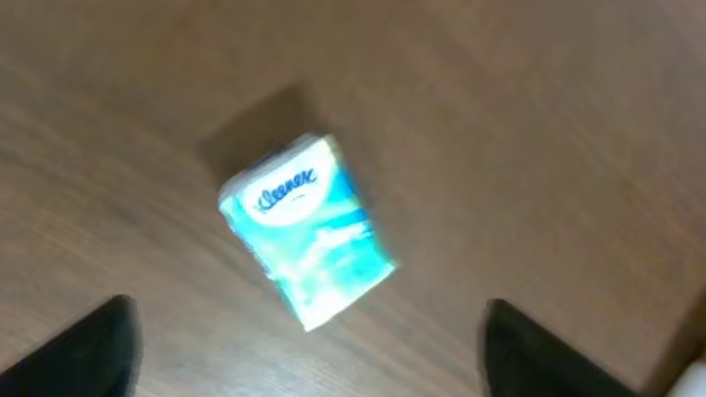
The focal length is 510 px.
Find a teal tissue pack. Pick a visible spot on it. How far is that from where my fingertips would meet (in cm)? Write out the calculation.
Where the fingertips would meet: at (306, 323), depth ≈ 9.5 cm
Teal tissue pack: at (289, 203), depth ≈ 20.4 cm
Ahead = object depth - fingertip depth = 20.4 - 9.5 = 10.9 cm
Right of the fingertips ≈ -0.7 cm
Down from the fingertips ≈ -0.9 cm
Distance = √(ahead² + right² + down²) = √(10.9² + (-0.7)² + (-0.9)²) = 11.0 cm
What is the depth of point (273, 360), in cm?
25.3
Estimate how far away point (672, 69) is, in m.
0.32
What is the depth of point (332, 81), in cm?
24.4
